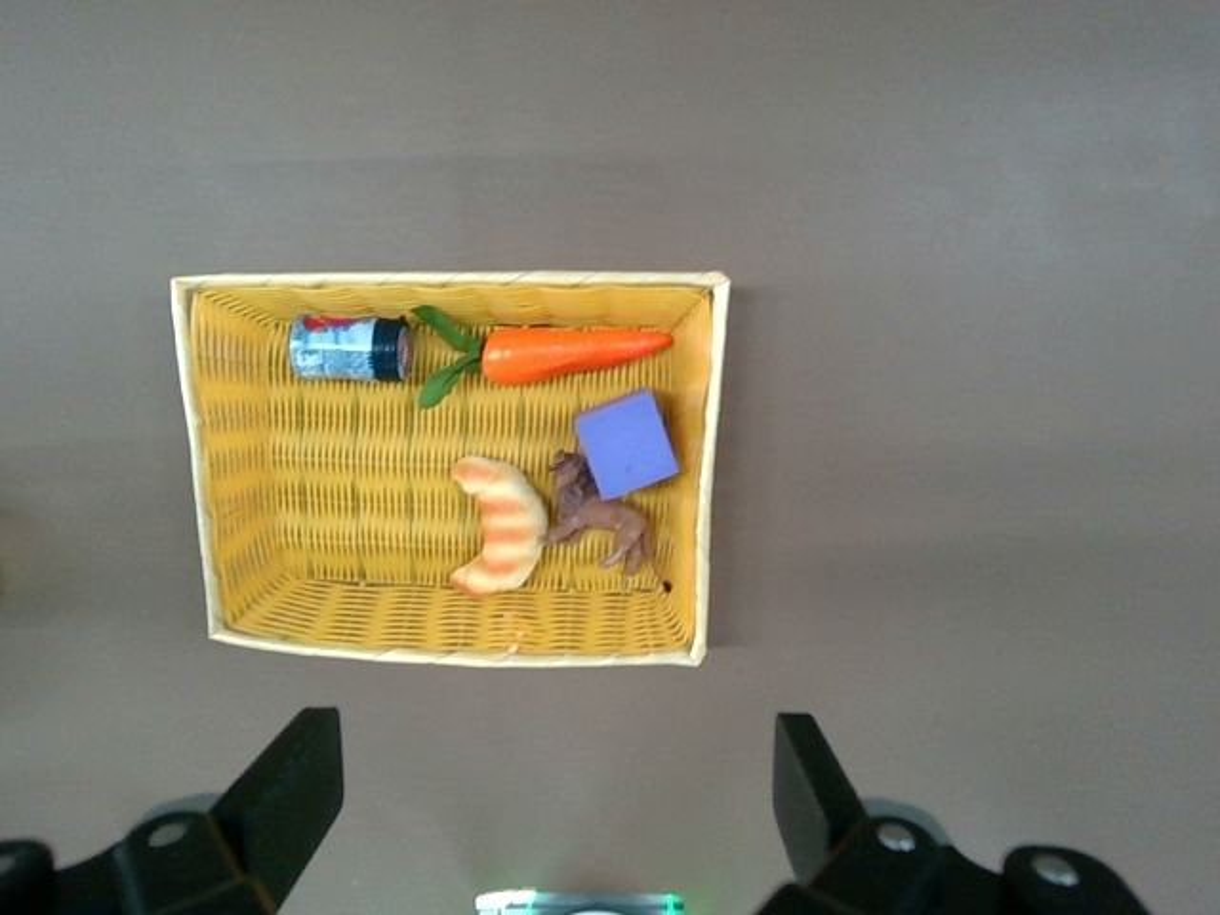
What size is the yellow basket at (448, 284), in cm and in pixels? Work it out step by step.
Actual span: about 38.8 cm
Edges: (193, 469), (713, 469)
Span in the image = 713 - 193 = 520 px
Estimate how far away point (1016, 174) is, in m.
0.53
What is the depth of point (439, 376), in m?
0.56
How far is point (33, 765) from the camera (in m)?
0.67
